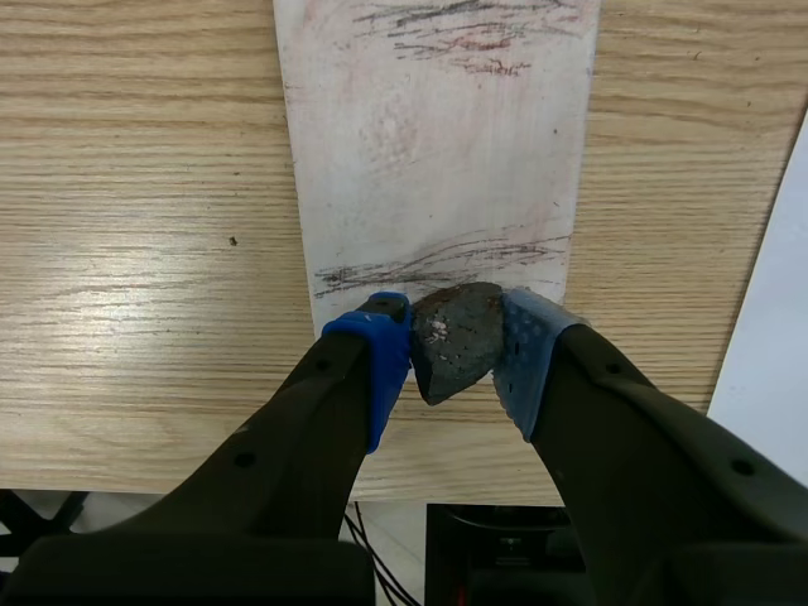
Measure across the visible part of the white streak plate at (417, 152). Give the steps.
True span ≈ 6.0 cm
Edges: (294, 164), (580, 164)
Apparent span = 580 − 294 = 286 px
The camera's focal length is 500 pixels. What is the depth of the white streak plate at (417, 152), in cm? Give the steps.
Depth = focal length × true span / apparent span = 500 × 6.0 / 286 = 10.5 cm
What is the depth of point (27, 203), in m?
0.127
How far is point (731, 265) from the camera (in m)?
0.126
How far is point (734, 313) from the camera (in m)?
0.132
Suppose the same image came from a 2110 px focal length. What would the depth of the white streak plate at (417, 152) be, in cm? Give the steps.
Depth = focal length × true span / apparent span = 2110 × 6.0 / 286 = 44.3 cm
